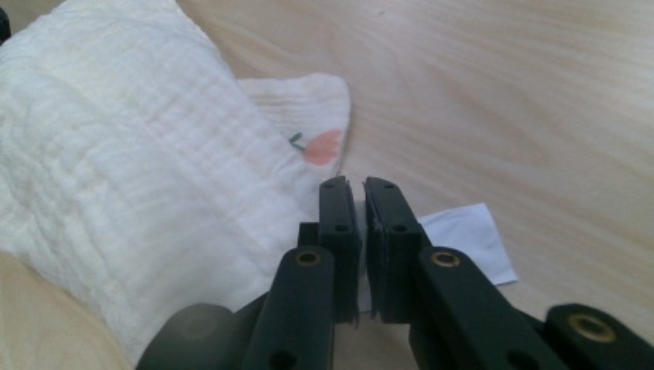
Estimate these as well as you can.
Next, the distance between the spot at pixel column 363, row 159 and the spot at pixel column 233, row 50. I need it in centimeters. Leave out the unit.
10.3
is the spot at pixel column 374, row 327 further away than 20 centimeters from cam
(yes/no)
no
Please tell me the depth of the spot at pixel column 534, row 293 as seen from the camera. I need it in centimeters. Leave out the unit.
10.6
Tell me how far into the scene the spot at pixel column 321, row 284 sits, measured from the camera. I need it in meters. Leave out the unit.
0.061
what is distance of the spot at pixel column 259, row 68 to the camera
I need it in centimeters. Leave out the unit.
17.4
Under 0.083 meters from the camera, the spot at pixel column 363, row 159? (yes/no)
no
